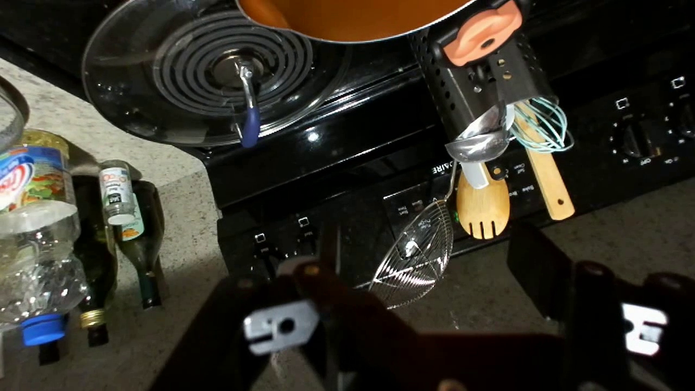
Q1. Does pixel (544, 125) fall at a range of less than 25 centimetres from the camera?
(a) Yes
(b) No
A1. b

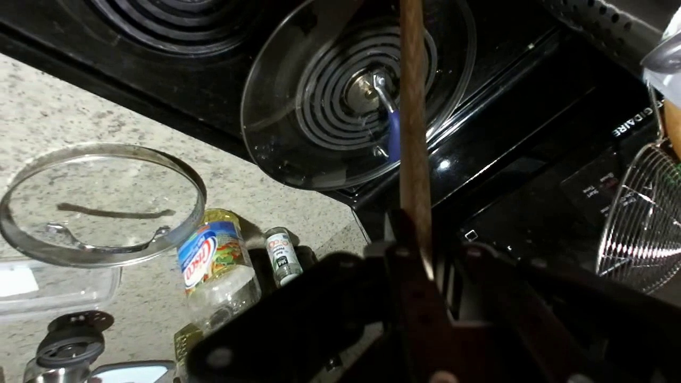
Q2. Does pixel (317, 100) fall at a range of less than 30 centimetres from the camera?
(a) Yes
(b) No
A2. b

